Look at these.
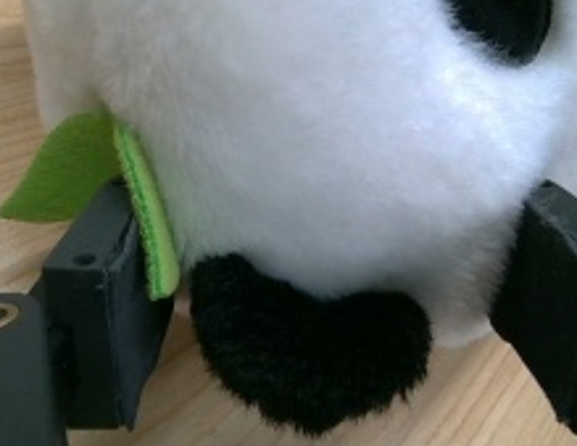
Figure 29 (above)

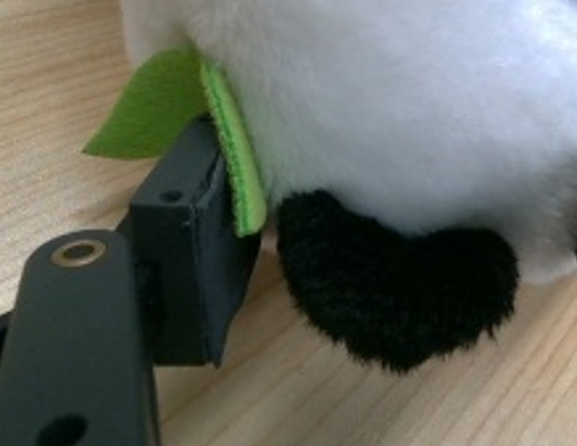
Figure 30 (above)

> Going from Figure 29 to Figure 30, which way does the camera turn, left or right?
Left
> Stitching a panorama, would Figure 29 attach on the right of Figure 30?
Yes
